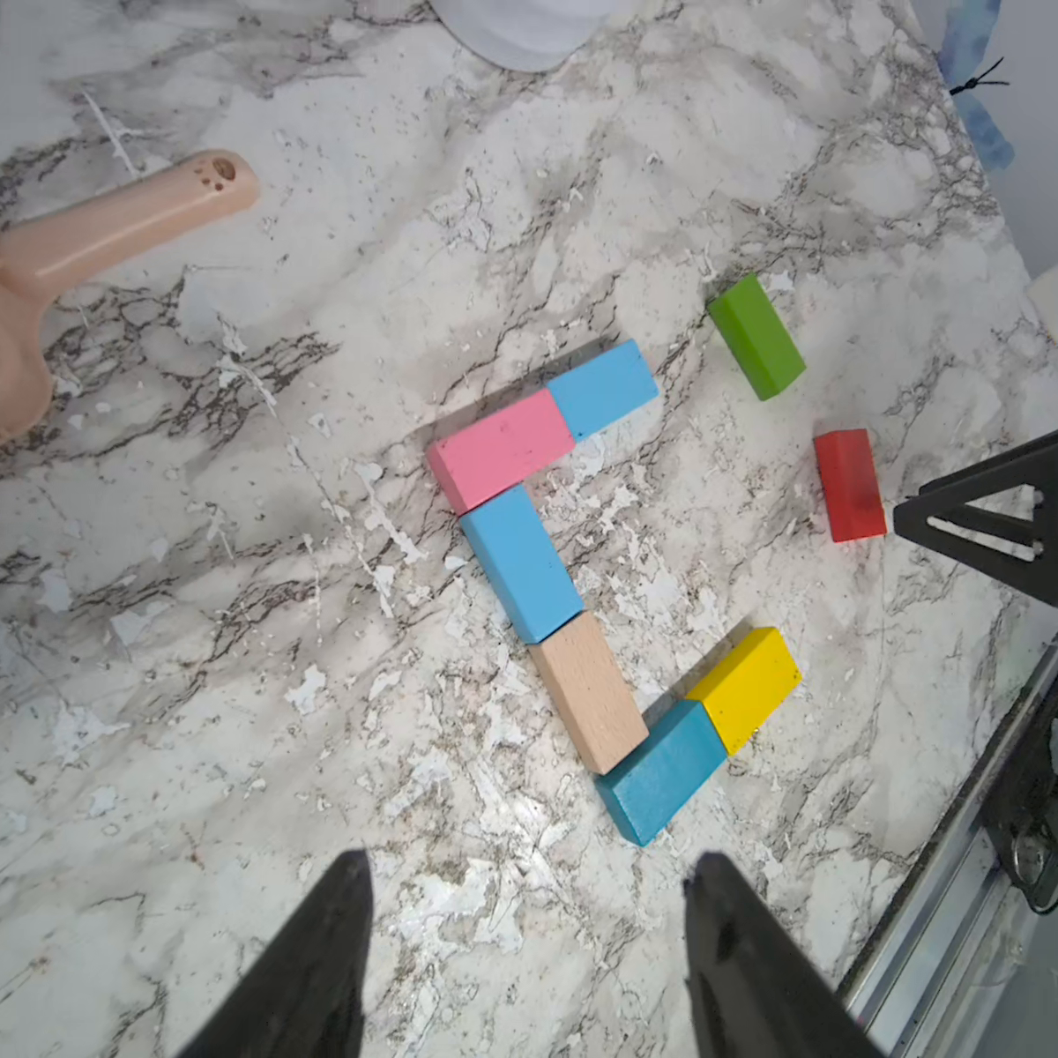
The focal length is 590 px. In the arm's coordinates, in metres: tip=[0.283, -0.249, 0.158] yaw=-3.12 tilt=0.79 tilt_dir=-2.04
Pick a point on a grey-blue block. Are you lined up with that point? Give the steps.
Grey-blue block: pixel (609, 387)
Where the gripper would land if lowered vertically: (361, 758)
Gap right in the image ≈ 0.102 m
Gap up in the image ≈ 0.153 m
Image right, in the arm's axes = (cos(yaw), sin(yaw)) = (cos(-3.12), sin(-3.12)) = (-1.000, -0.022)
Image up, in the arm's axes = (-sin(yaw), cos(yaw)) = (0.022, -1.000)
Move = gap right × image right + gap up × image up = 0.102 × (-1.000, -0.022) + 0.153 × (0.022, -1.000) = (-0.099, -0.155) m
New position = tip + move = (0.283, -0.249) + (-0.099, -0.155) = (0.184, -0.404) m
Distance to move = √((-0.099)² + (-0.155)²) = 0.184 m
Lined up (within 0.02 m)? 0.184 ≥ 0.02, so no
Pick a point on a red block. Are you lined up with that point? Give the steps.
Red block: pixel (845, 450)
Where the gripper would land if lowered vertically: (361, 758)
Gap right in the image ≈ 0.261 m
Gap up in the image ≈ 0.146 m
Image right, in the arm's axes = (cos(yaw), sin(yaw)) = (cos(-3.12), sin(-3.12)) = (-1.000, -0.022)
Image up, in the arm's axes = (-sin(yaw), cos(yaw)) = (0.022, -1.000)
Move = gap right × image right + gap up × image up = 0.261 × (-1.000, -0.022) + 0.146 × (0.022, -1.000) = (-0.258, -0.152) m
New position = tip + move = (0.283, -0.249) + (-0.258, -0.152) = (0.025, -0.401) m
Distance to move = √((-0.258)² + (-0.152)²) = 0.299 m
Lined up (within 0.02 m)? 0.299 ≥ 0.02, so no
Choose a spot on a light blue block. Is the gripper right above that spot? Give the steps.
Light blue block: pixel (503, 526)
Where the gripper would land if lowered vertically: (361, 758)
Gap right in the image ≈ 0.050 m
Gap up in the image ≈ 0.085 m
Image right, in the arm's axes = (cos(yaw), sin(yaw)) = (cos(-3.12), sin(-3.12)) = (-1.000, -0.022)
Image up, in the arm's axes = (-sin(yaw), cos(yaw)) = (0.022, -1.000)
Move = gap right × image right + gap up × image up = 0.050 × (-1.000, -0.022) + 0.085 × (0.022, -1.000) = (-0.048, -0.086) m
New position = tip + move = (0.283, -0.249) + (-0.048, -0.086) = (0.235, -0.335) m
Distance to move = √((-0.048)² + (-0.086)²) = 0.098 m
Lined up (within 0.02 m)? 0.098 ≥ 0.02, so no
